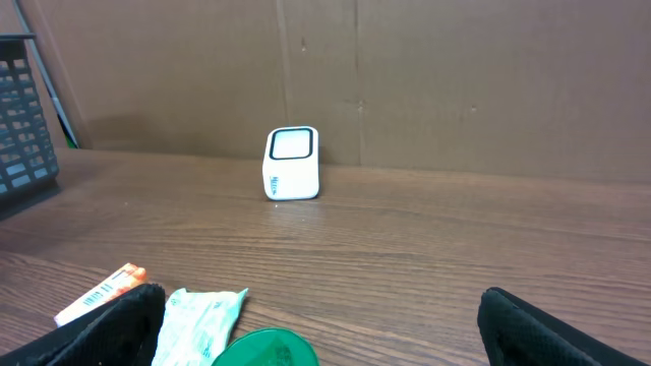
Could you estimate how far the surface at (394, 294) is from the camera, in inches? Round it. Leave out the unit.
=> 13
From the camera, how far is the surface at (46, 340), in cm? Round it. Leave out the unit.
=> 6
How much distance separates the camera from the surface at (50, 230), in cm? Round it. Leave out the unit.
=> 51
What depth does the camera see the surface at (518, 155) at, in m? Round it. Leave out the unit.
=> 0.55
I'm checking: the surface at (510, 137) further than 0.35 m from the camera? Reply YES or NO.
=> YES
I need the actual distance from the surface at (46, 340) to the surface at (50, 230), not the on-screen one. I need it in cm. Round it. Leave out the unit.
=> 58
